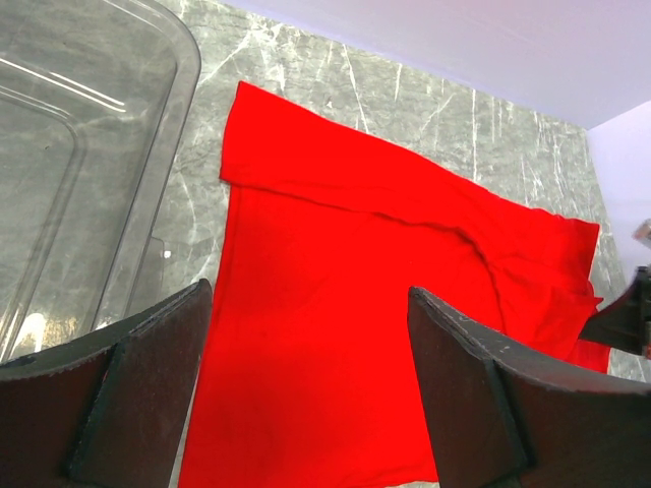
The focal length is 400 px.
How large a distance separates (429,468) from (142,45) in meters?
0.491

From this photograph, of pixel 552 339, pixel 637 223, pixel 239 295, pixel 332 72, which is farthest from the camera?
pixel 637 223

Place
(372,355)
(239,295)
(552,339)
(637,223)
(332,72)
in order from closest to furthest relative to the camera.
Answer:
(239,295) < (372,355) < (332,72) < (552,339) < (637,223)

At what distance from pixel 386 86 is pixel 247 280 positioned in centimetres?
32.0

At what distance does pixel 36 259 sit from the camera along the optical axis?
0.279 m

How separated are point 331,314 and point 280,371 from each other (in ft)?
0.242

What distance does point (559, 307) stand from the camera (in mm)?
558

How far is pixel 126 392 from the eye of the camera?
8.8 centimetres

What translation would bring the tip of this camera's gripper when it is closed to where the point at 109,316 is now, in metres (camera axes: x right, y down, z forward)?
(-0.152, 0.034, 0.141)

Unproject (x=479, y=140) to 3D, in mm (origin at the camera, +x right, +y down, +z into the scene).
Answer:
(231, -157, 588)

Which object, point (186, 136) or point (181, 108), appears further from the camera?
point (186, 136)

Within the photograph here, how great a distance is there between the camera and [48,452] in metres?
0.065

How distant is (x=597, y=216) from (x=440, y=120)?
395mm

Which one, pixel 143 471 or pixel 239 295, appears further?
pixel 239 295

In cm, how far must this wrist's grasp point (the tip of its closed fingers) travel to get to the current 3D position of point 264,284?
21.6

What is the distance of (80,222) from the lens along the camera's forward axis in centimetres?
29.8

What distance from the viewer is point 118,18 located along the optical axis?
35.3 cm

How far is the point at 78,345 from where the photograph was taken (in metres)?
0.088

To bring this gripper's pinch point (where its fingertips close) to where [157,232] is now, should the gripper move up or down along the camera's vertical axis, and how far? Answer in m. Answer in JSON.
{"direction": "up", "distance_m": 0.029}

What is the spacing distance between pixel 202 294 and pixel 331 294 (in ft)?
0.843

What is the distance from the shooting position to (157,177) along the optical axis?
0.279 metres

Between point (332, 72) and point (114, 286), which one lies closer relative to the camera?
point (114, 286)

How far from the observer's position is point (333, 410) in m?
0.363

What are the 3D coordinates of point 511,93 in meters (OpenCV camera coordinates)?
(0.307, -0.252, 0.647)

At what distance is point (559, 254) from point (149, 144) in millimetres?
570

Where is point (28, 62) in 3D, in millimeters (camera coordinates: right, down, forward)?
(-230, -144, 307)

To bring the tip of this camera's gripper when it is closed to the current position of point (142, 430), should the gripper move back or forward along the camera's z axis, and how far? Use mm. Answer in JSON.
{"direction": "back", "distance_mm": 54}
